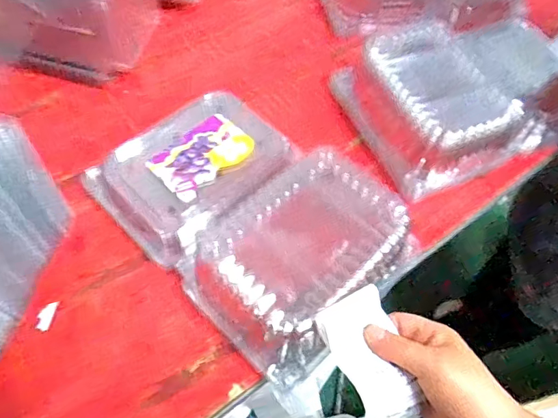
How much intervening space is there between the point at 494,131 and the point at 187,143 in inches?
13.20

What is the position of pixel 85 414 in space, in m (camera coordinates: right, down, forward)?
(-0.170, 0.180, 0.397)

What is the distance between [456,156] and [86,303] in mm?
420

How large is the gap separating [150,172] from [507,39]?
0.490m

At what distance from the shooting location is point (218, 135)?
19.81 inches

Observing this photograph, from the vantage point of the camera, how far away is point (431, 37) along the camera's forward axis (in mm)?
563

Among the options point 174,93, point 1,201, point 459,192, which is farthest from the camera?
point 174,93

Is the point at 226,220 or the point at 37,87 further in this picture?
the point at 37,87

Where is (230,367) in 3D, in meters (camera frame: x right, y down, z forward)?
(-0.045, 0.147, 0.423)

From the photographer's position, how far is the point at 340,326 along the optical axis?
0.356 meters

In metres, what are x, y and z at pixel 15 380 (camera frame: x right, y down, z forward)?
(-0.237, 0.154, 0.407)

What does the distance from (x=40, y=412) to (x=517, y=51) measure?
667mm

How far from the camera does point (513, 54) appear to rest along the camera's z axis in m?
0.582

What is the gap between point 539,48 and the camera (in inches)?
22.69

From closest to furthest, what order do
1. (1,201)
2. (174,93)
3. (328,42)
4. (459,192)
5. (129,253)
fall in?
1. (1,201)
2. (129,253)
3. (459,192)
4. (174,93)
5. (328,42)

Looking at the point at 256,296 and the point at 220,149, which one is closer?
the point at 256,296

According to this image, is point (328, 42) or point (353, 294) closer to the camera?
point (353, 294)

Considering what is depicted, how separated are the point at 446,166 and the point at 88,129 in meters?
0.424

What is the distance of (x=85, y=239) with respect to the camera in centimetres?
46.9

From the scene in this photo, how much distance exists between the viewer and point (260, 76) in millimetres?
625

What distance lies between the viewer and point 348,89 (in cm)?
58.4

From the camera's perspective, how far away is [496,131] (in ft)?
1.636

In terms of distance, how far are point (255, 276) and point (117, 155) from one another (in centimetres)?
20.9
